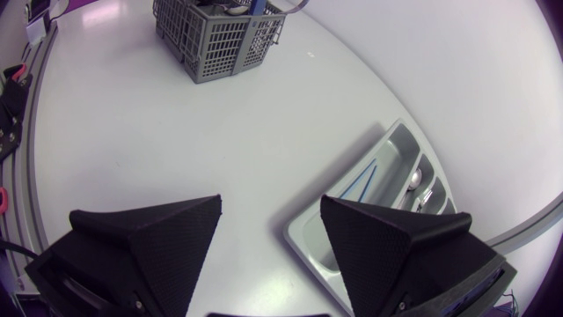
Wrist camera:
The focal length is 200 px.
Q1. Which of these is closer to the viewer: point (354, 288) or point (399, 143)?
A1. Point (354, 288), it seems.

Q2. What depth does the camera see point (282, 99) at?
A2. Somewhere near 33.6 cm.

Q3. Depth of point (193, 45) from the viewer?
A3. 22.4 cm from the camera.

